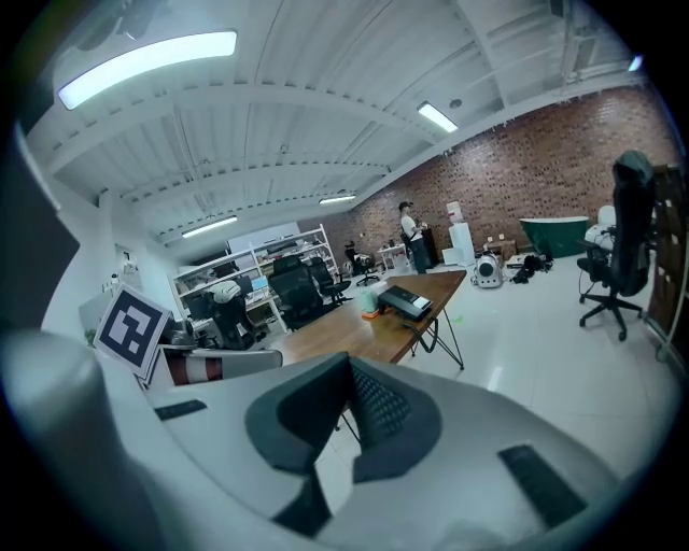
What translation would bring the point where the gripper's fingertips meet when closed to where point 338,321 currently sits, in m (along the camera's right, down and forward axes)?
(-0.032, 0.169, 0.644)

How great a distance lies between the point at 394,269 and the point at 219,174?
13.729 ft

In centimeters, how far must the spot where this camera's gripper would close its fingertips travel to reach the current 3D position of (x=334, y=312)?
80.2

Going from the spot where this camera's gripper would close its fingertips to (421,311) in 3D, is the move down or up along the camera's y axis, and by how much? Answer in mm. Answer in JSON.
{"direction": "down", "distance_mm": 71}

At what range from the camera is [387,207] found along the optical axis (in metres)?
4.042

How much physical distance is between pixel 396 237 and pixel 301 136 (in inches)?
125.24

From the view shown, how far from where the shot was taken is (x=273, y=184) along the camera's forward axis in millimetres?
2776

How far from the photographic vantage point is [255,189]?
8.788ft

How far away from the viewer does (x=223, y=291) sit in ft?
4.637

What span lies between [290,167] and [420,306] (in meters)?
2.942

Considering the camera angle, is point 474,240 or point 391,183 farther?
point 391,183

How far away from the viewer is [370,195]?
4314 mm

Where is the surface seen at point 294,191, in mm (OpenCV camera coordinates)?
(-1197, -1906, 3382)

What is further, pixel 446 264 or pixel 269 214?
pixel 269 214

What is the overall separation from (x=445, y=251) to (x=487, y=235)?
85.3cm

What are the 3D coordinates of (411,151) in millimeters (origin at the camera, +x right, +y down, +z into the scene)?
(1415, -2693, 2915)

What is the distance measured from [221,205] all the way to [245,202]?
529 millimetres

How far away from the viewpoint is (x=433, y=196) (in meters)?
2.982

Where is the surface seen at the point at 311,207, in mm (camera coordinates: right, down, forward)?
(-975, -1864, 4258)

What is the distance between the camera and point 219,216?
2.925 meters

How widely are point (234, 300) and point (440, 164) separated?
408.0 cm

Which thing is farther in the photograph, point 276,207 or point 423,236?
point 276,207

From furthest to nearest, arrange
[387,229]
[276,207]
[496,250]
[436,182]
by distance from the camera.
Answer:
[387,229]
[276,207]
[436,182]
[496,250]

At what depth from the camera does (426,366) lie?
1.033 meters

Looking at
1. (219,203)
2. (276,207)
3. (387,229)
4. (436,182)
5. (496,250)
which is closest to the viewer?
(496,250)

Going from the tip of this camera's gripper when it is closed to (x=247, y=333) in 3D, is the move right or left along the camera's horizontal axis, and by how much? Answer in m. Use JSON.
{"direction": "left", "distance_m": 1.152}

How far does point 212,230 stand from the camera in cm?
304.3
